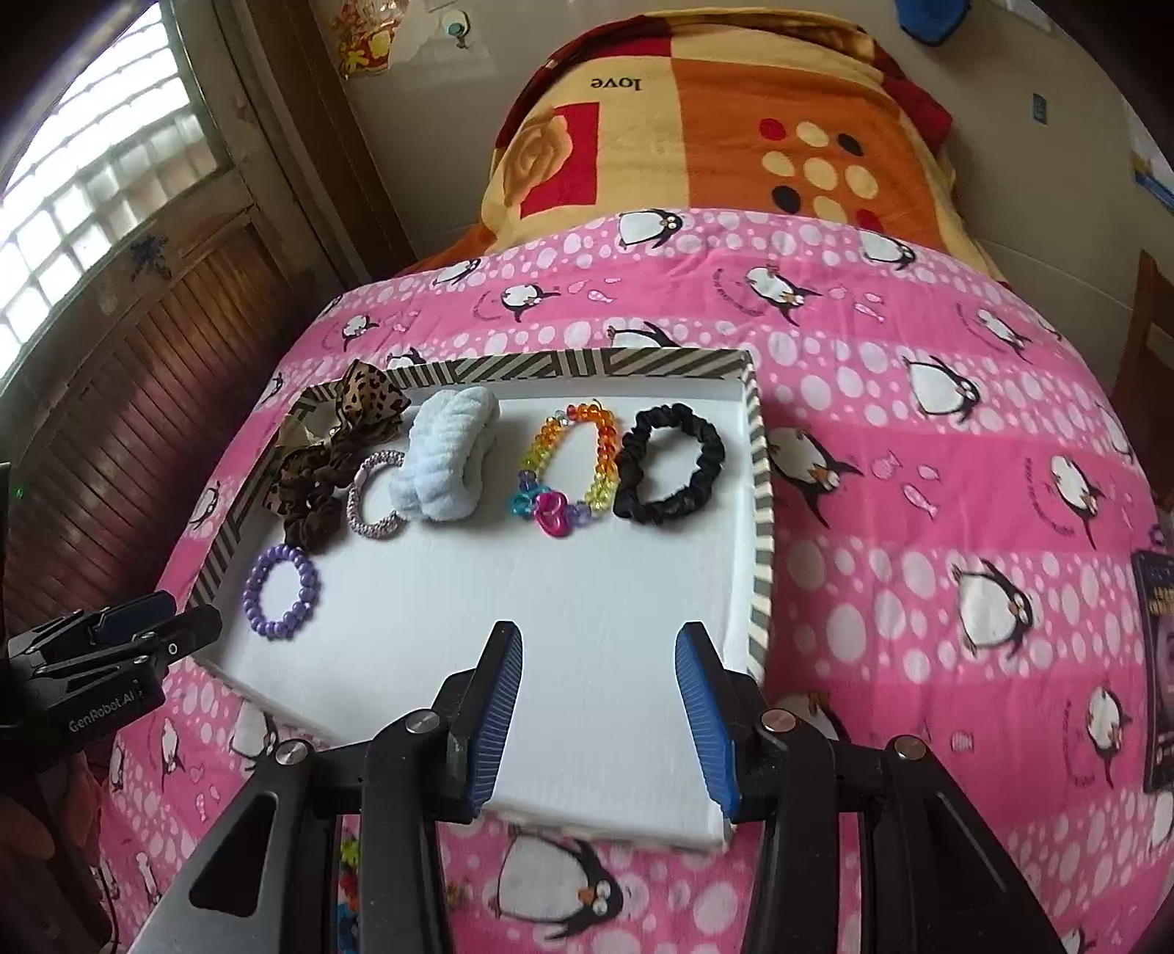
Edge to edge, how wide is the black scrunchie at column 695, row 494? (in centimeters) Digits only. 4.9
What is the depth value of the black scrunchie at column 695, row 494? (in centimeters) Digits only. 20.7
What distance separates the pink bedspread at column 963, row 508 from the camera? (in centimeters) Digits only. 17.8
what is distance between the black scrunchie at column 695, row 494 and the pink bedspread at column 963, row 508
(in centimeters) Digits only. 15.0
